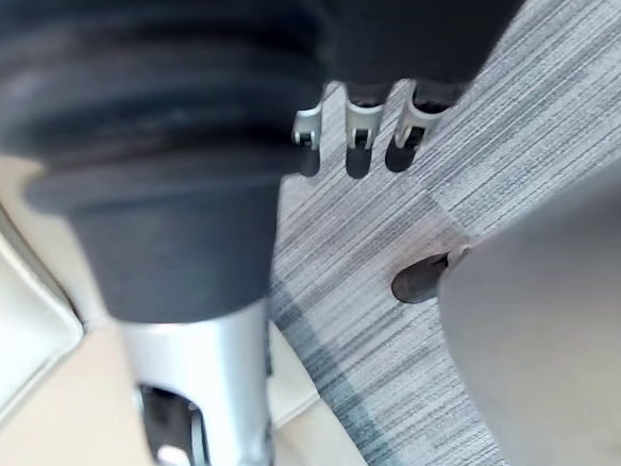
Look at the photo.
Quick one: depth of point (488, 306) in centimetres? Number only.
12.0
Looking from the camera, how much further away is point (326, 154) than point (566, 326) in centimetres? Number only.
55.9
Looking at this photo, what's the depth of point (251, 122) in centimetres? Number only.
5.5
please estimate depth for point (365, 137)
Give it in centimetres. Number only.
16.1
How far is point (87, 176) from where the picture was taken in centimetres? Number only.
4.7
